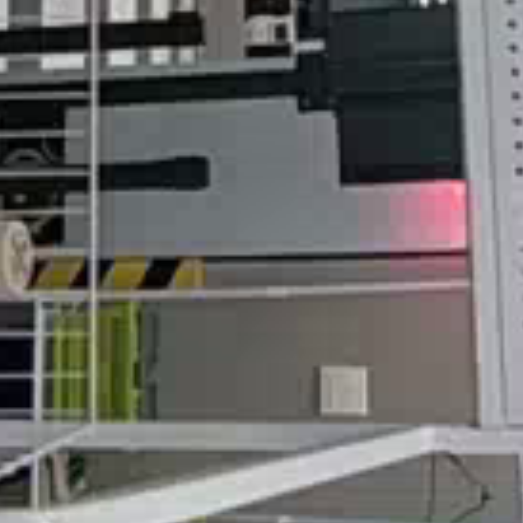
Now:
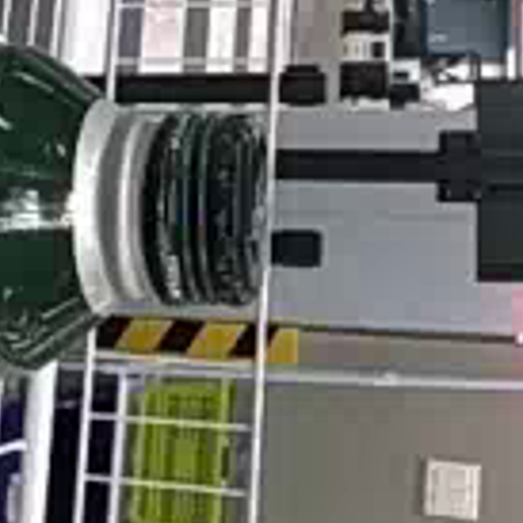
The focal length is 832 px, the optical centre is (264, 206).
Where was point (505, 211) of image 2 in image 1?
[361, 119]
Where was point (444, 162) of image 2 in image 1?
[301, 77]
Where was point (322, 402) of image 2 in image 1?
[224, 323]
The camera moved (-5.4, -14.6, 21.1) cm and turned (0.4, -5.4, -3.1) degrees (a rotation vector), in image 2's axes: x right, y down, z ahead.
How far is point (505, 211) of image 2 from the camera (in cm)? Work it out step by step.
Same point in image 1: (361, 119)
Lens distortion: small
With the camera's turn undone = (361, 119) rotated by (-0.4, 5.4, 3.1) degrees = (446, 131)
Disparity in y = 131 - 211 = -80 px
Pixels from centre = 131 - 206 = -75 px
Depth = (focal length * move down - pixels from centre * move ahead) / disparity = (832 * (-14.6) - (-75) * 21.1) / (-80) = (-12147.2 - (-1582.5)) / (-80) = -10564.7 / (-80) = 132.1 cm
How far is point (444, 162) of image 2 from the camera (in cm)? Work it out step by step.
Same point in image 1: (301, 77)
Lens distortion: small
With the camera's turn undone = (301, 77) rotated by (-0.4, 5.4, 3.1) degrees = (387, 86)
Disparity in y = 86 - 162 = -76 px
Pixels from centre = 86 - 206 = -120 px
Depth = (focal length * move down - pixels from centre * move ahead) / disparity = (832 * (-14.6) - (-120) * 21.1) / (-76) = (-12147.2 - (-2532)) / (-76) = -9615.2 / (-76) = 126.5 cm
